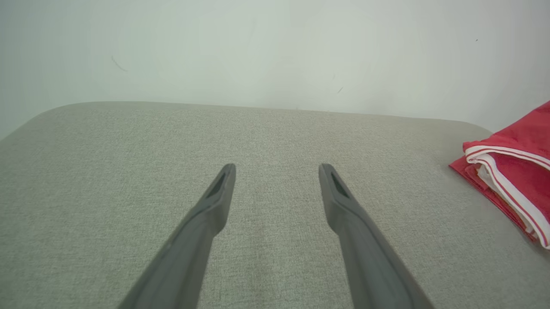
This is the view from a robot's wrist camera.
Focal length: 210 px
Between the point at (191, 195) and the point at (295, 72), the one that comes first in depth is the point at (191, 195).
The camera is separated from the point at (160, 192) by 21.8 centimetres.
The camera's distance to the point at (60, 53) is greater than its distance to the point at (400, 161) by 12.2 centimetres.
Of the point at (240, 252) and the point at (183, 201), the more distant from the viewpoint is the point at (183, 201).
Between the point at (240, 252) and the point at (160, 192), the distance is 10.7 centimetres.
